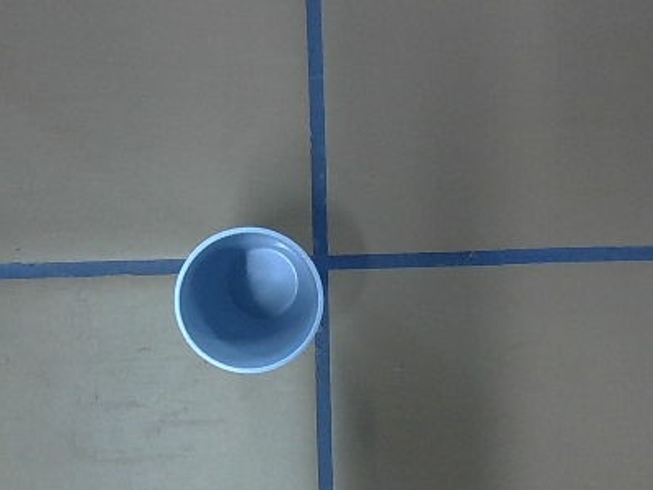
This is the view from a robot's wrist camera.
Camera distance of the spot at pixel x=483, y=479?
around 51.4 centimeters

Please estimate how far the spot at pixel x=40, y=451 lies from the spot at pixel x=42, y=347.
around 7.0 centimeters

Range to the spot at pixel x=292, y=276?
around 50.4 centimeters

Is the spot at pixel x=40, y=451 in excess of 31 centimeters from the lens? Answer yes or no.
yes

Depth reading at the spot at pixel x=337, y=23?
around 50.4 centimeters

I need the actual distance from the spot at pixel x=292, y=276 to the spot at pixel x=337, y=23, not the on-screen one.
around 16.6 centimeters

